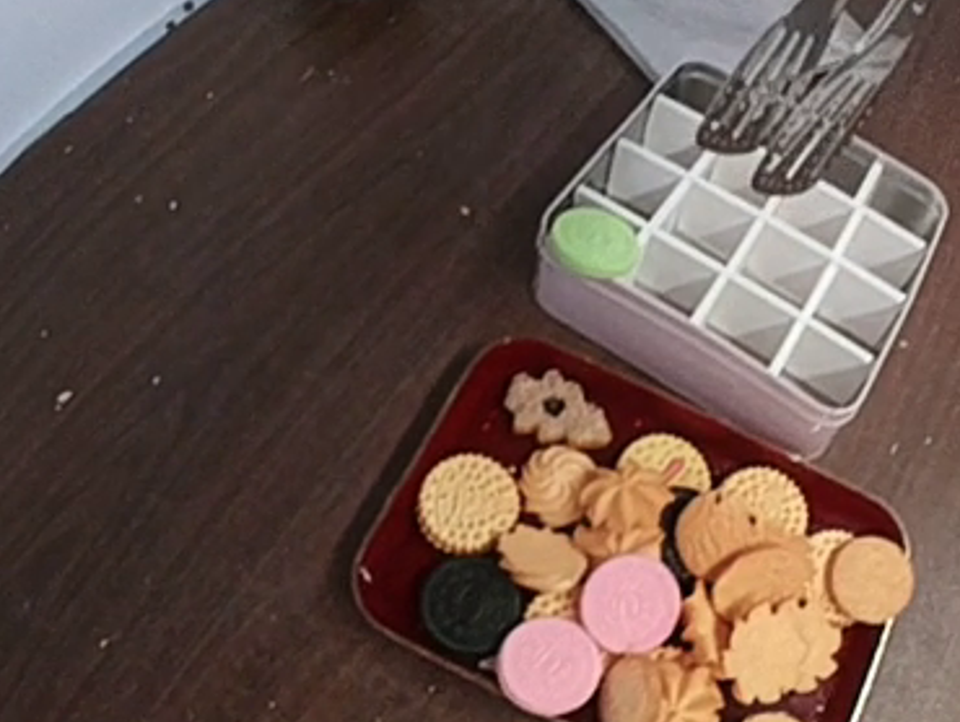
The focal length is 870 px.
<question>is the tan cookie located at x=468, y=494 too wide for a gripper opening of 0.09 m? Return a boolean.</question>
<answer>False</answer>
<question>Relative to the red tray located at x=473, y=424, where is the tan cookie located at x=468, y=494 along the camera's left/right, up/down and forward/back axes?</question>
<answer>0.003 m to the left, 0.034 m down, 0.025 m back</answer>
